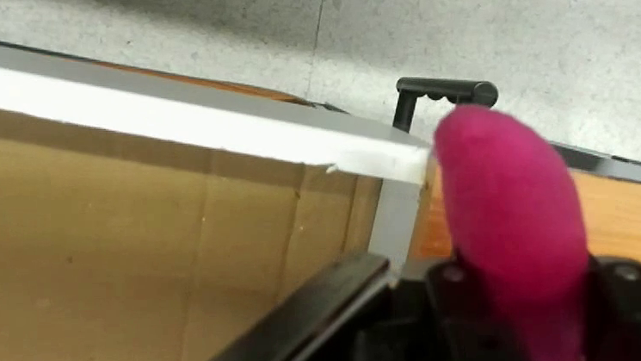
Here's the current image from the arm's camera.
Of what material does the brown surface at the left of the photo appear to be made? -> The brown surface appears to be made of cardboard.
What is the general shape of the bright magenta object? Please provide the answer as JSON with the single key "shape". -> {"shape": "elongated with a rounded tip"}
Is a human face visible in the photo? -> No, none is visible.
The spot at (101, 107) or the spot at (63, 34), farther from camera? -> The spot at (63, 34).
What's the camera's distance to the spot at (251, 67)? Report lengths in cm. Round it. -> About 79 cm.
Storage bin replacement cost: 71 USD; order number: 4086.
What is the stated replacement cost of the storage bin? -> 71 USD
What's the depth of the magenta-purple plush toy at (510, 205) in this frame? Report lengths in cm. Round it. -> About 13 cm.
